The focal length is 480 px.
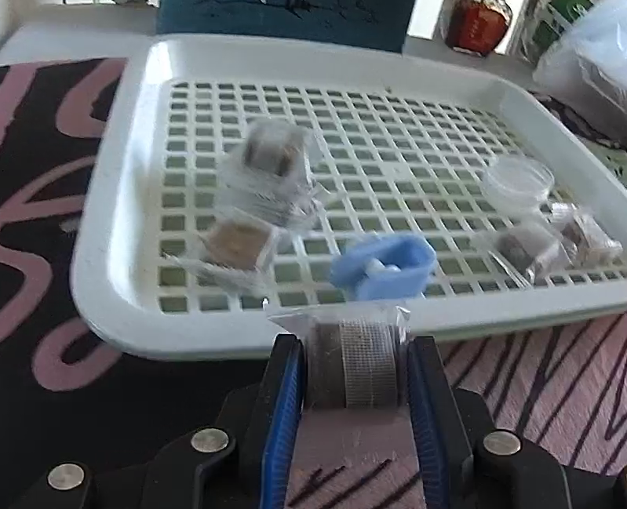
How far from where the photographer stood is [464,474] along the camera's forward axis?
7.3 cm

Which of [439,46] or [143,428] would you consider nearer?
[143,428]

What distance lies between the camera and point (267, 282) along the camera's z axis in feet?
0.644

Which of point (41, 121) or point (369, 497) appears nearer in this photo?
point (369, 497)

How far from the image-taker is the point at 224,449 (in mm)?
81

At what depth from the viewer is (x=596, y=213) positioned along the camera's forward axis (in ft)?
0.948

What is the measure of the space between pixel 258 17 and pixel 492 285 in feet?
1.139

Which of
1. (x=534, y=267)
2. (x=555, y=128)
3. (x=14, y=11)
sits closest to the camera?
(x=534, y=267)

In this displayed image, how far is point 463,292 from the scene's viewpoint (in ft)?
0.699

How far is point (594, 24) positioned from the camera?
1.446ft

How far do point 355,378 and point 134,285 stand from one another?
0.101m

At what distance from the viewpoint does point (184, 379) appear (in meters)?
0.170

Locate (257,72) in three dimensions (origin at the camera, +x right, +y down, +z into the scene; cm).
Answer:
(-4.1, -12.9, 32.7)

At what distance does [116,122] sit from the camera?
217mm

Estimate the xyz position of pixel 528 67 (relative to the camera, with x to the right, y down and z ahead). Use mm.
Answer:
(285, -248, 564)

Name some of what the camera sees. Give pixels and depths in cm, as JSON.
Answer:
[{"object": "tray", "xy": [505, 319], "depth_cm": 17.0}, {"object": "crinkly wrapped packet", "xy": [352, 364], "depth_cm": 11.4}]

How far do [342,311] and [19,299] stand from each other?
0.464 feet

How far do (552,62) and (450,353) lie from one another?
417 millimetres
